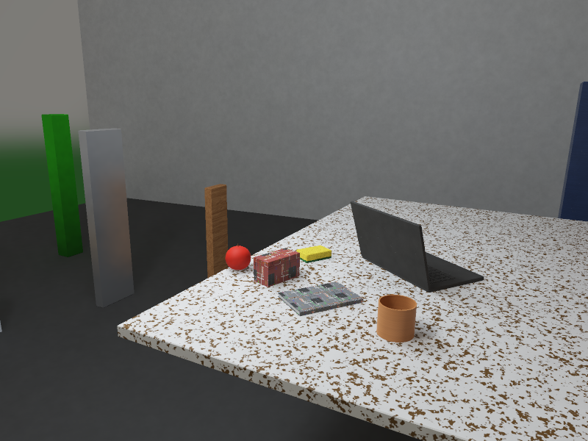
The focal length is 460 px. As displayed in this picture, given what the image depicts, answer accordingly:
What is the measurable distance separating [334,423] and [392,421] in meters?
1.269

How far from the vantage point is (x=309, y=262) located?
148.4cm

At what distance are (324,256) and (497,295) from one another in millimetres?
530

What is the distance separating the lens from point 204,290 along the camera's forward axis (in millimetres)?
1258

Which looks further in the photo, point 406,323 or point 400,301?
point 400,301

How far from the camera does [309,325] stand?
3.518ft

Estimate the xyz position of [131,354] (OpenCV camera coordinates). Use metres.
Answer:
(-0.854, 0.706, 2.428)

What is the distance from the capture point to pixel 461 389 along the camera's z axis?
0.846m

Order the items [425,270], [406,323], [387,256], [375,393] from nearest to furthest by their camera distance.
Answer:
[375,393], [406,323], [425,270], [387,256]

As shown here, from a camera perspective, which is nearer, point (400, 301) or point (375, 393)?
point (375, 393)

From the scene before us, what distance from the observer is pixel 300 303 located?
1.161m

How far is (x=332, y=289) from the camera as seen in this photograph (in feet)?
4.096

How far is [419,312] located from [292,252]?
399 mm

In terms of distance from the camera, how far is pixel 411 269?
4.251 ft

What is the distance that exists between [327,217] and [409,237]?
32.63 inches

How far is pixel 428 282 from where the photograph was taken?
125.3 centimetres

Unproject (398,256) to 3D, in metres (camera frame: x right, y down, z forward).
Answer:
(0.301, 0.103, 1.335)

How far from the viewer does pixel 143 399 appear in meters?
2.071

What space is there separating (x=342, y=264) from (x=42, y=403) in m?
1.535

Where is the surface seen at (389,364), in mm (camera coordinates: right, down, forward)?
(190, 288, 920)

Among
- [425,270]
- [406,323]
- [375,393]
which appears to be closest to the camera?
[375,393]

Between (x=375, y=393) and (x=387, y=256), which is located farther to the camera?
(x=387, y=256)

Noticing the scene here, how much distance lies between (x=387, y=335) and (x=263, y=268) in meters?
0.418
